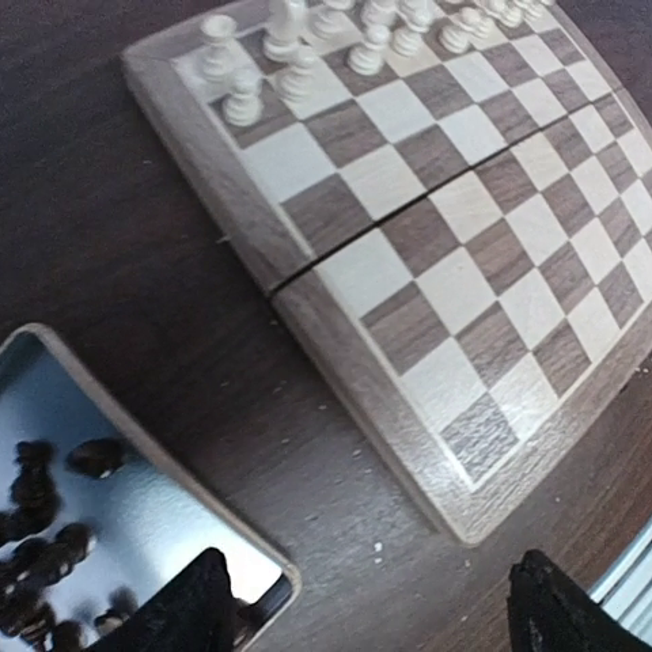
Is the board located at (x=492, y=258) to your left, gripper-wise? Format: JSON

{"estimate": false}

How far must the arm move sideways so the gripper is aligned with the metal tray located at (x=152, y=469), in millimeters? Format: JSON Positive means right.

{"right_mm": -94}

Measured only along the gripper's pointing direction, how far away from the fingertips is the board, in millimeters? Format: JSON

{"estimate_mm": 143}

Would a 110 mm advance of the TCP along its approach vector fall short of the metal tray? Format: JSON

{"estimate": false}

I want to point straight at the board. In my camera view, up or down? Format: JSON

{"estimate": "up"}

